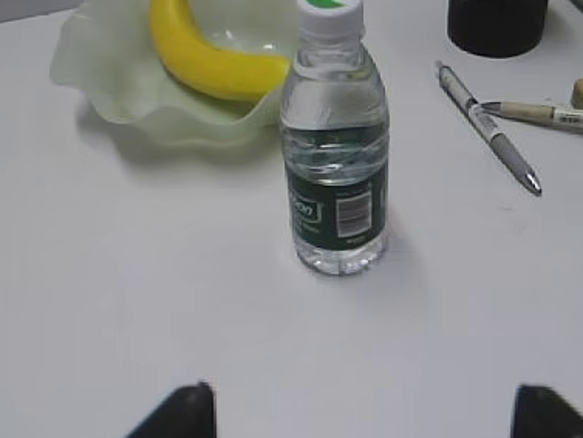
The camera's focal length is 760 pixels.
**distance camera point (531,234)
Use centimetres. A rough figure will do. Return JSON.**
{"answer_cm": 46}

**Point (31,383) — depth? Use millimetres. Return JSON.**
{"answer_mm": 418}

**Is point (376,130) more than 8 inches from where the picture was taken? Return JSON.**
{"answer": true}

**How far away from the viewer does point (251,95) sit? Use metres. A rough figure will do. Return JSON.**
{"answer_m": 0.54}

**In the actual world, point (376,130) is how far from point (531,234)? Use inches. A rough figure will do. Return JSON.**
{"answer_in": 6}

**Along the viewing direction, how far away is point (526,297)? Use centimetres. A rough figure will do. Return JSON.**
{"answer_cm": 43}

